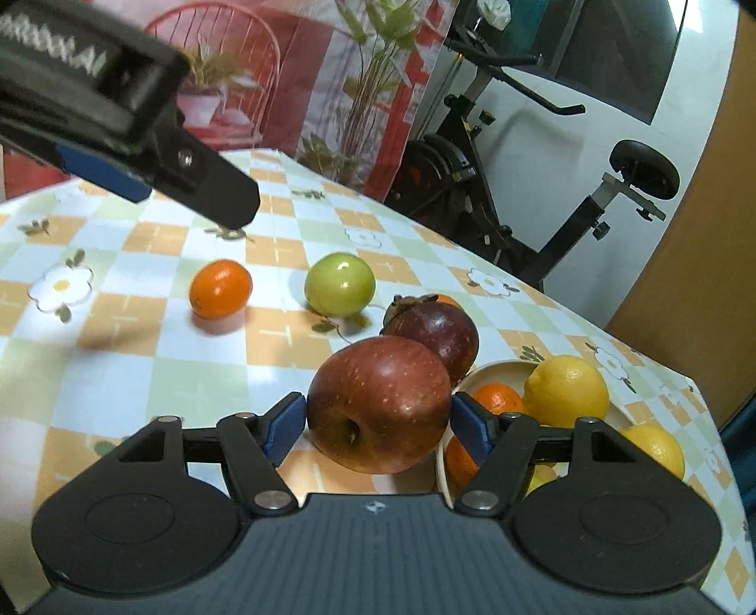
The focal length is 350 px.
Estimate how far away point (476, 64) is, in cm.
82.2
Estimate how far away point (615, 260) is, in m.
0.992
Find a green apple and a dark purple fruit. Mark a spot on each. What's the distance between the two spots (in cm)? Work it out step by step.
Green apple: pixel (339, 284), depth ≈ 22.9 cm
Dark purple fruit: pixel (437, 331), depth ≈ 18.9 cm
Offset in the image plane ≈ 6.4 cm
Depth offset = 22.9 − 18.9 = 4.0 cm
Distance = √(offset in the image plane² + depth offset²) = √(6.4² + 4.0²) = 7.5 cm
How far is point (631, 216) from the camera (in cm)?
92.0
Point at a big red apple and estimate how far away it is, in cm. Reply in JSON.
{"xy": [381, 405], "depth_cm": 11.6}
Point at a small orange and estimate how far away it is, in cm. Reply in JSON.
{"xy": [220, 289], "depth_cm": 19.6}
